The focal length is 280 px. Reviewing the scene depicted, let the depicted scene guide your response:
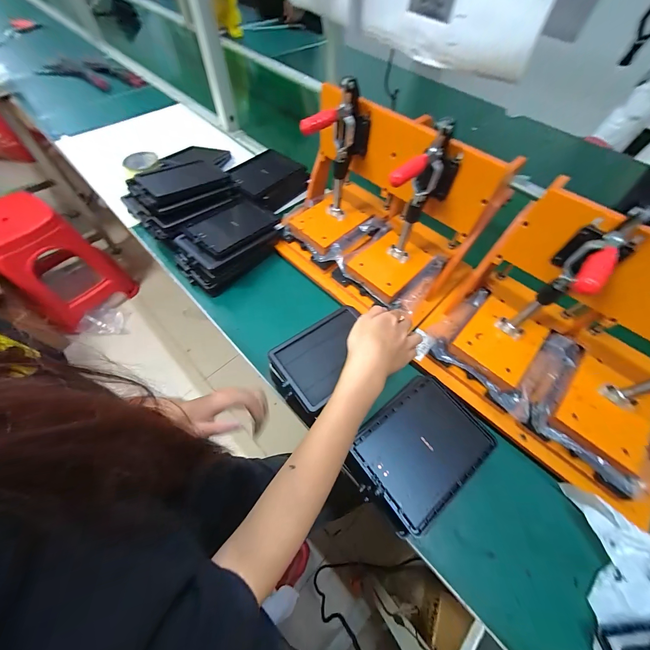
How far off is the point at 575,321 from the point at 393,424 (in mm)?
363

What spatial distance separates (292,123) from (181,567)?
1182 mm

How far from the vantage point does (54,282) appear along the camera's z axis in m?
1.453

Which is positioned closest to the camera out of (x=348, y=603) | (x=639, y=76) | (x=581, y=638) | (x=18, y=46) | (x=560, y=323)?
(x=581, y=638)

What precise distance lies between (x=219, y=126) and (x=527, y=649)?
50.46 inches

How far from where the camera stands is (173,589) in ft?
0.704

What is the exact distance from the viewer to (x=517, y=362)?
0.420 meters

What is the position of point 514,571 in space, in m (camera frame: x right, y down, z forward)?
(0.236, 0.308, 0.346)

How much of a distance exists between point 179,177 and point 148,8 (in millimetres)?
1989

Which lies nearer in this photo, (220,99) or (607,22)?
(607,22)

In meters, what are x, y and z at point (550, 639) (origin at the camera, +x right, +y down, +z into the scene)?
(0.257, 0.359, 0.316)

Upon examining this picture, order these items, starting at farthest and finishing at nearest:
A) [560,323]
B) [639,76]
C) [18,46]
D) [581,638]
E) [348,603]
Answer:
[18,46] > [348,603] > [639,76] > [560,323] > [581,638]

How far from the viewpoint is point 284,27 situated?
1.495m

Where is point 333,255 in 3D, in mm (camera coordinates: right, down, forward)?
(15, -133, 531)

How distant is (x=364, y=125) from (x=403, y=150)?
0.247 feet

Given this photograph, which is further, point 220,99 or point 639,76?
point 220,99

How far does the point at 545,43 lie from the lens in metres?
0.881

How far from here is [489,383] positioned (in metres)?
0.420

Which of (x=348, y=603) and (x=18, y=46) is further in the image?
(x=18, y=46)

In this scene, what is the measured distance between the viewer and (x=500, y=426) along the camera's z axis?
1.372 ft

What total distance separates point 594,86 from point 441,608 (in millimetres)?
1875

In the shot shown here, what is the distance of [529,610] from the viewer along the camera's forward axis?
0.328 meters

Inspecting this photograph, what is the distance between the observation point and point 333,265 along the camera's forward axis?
54.3cm
